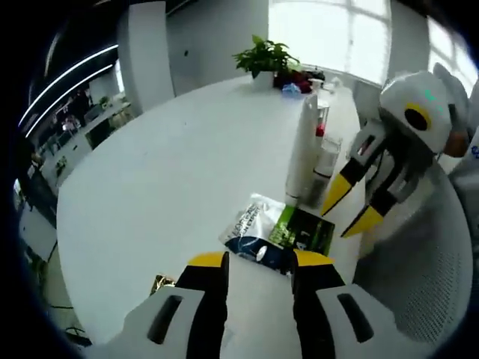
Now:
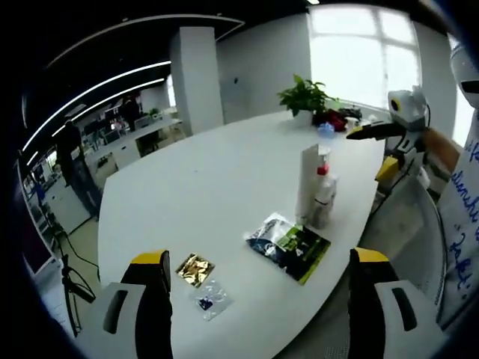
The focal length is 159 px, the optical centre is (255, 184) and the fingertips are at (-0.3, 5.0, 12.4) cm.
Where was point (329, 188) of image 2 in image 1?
[333, 155]
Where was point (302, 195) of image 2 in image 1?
[298, 165]
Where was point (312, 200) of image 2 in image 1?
[309, 172]
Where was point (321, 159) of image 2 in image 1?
[318, 115]
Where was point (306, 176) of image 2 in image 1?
[304, 138]
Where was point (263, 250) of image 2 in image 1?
[252, 253]
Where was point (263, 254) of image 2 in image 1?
[255, 260]
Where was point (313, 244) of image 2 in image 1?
[314, 231]
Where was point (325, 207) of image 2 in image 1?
[328, 181]
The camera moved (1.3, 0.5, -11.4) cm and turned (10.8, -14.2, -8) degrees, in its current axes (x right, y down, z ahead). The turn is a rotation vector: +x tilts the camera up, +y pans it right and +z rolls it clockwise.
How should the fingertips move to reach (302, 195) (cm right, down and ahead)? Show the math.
In image 1: (298, 165)
Lens distortion: small
With the camera's turn undone = (298, 165) rotated by (-10.8, 14.2, 8) degrees = (345, 205)
Shift in x = 345 − 302 = 43 px
Pixels from centre = 345 − 255 = 90 px
Depth = (focal length × move right − pixels from centre × move ahead) / shift = (159 × 1.3 − 90 × (-11.4)) / 43 = (206.7 − (-1026)) / 43 = 1232.7 / 43 = 28.7 cm
Right of the camera ≈ 8.9 cm
Down from the camera ≈ 2.1 cm
Offset = (right, down, depth) − fingertips = (8.9, 2.1, 28.7) − (-0.3, 5.0, 12.4) = (9.2, -2.9, 16.3) cm
Between the fingers? no
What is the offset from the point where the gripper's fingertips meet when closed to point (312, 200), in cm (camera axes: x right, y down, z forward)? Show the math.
In image 1: (309, 172)
Lens distortion: small
With the camera's turn undone = (309, 172) rotated by (-10.8, 14.2, 8) degrees = (358, 214)
Shift in x = 358 − 312 = 46 px
Pixels from centre = 358 − 255 = 103 px
Depth = (focal length × move right − pixels from centre × move ahead) / shift = (159 × 1.3 − 103 × (-11.4)) / 46 = (206.7 − (-1174.2)) / 46 = 1380.9 / 46 = 30.0 cm
Right of the camera ≈ 11.3 cm
Down from the camera ≈ 3.2 cm
Offset = (right, down, depth) − fingertips = (11.3, 3.2, 30.0) − (-0.3, 5.0, 12.4) = (11.6, -1.8, 17.6) cm
Between the fingers? no
